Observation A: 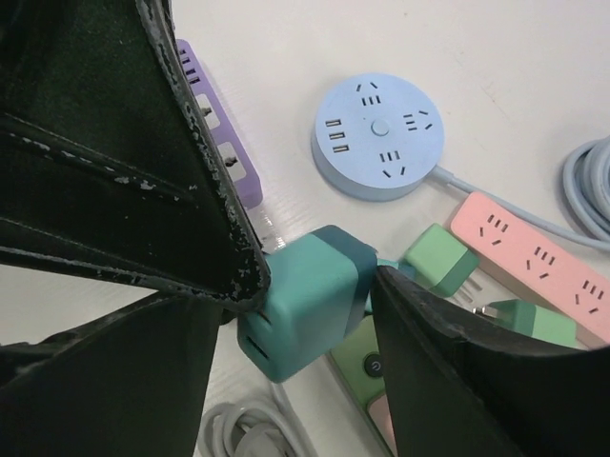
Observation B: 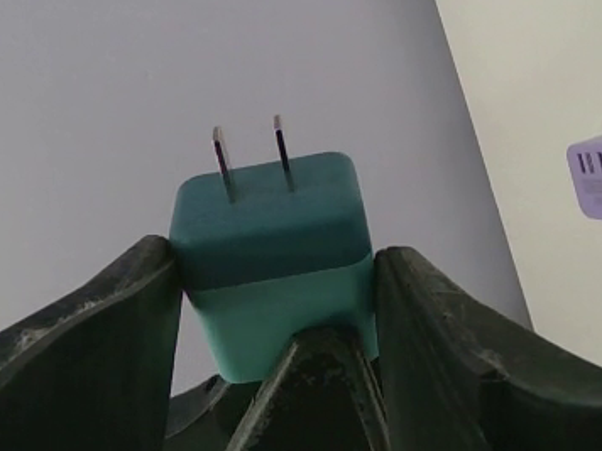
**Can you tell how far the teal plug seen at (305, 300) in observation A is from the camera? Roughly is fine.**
About 4 inches.

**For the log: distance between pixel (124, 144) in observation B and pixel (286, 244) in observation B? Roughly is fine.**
About 21 inches.

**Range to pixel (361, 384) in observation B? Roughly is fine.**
About 6 inches.

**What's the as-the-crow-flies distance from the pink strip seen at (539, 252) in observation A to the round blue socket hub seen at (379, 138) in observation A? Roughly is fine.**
About 6 inches.

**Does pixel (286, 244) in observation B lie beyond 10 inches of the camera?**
No.

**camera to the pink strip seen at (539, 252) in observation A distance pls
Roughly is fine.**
About 11 inches.

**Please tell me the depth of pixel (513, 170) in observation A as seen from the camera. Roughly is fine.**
About 13 inches.

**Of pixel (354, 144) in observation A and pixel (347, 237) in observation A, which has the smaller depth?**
Pixel (347, 237) in observation A.

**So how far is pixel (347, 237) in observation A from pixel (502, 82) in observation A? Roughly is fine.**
About 13 inches.

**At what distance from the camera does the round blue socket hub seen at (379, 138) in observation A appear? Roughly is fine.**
About 12 inches.

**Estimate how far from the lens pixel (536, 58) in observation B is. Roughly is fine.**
About 19 inches.

